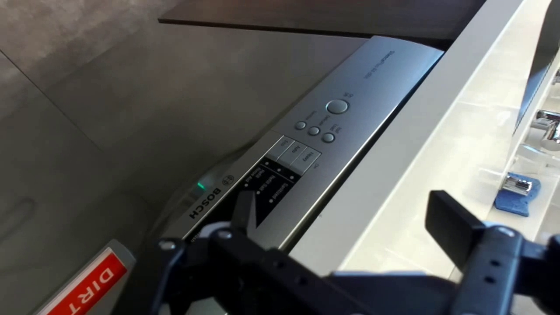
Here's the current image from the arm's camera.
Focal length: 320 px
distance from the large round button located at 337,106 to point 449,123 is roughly 4.2 inches
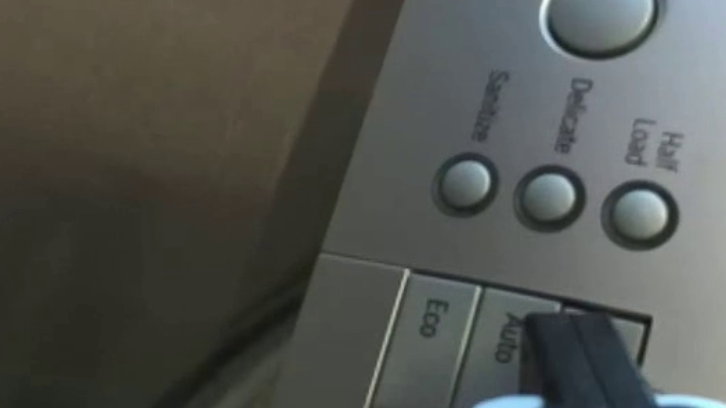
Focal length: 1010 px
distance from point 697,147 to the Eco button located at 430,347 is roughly 2.4 inches
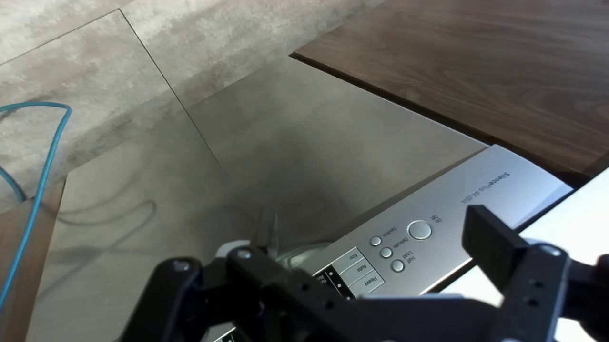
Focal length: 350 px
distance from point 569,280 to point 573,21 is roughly 24.7 inches
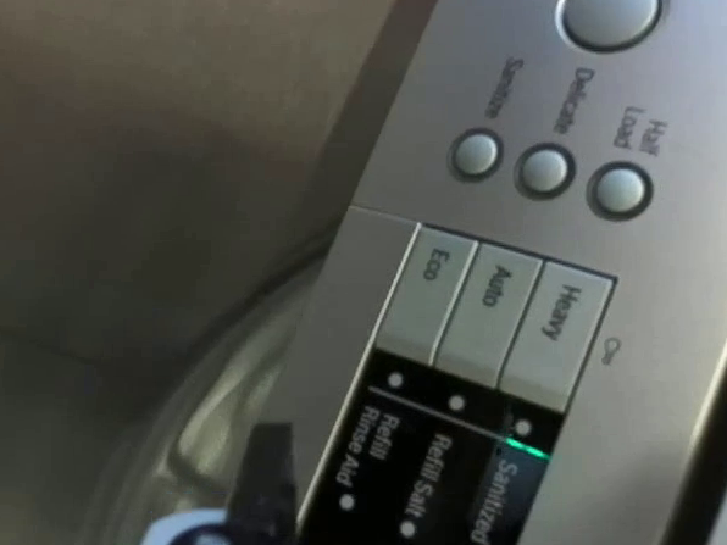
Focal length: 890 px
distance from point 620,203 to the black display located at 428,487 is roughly 2.8 inches
